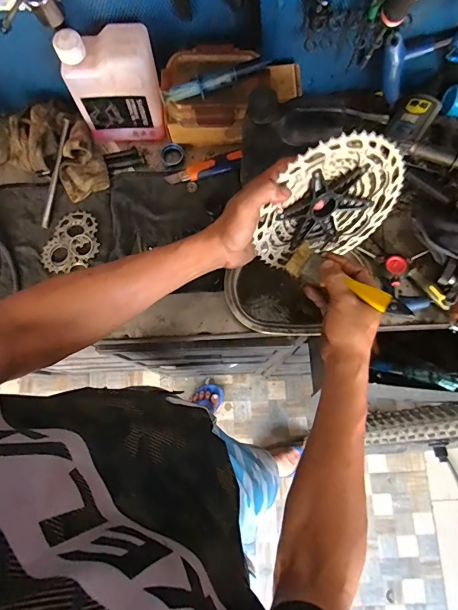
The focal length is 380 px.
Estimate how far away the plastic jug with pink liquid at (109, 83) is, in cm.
57.8
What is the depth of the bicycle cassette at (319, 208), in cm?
47.4
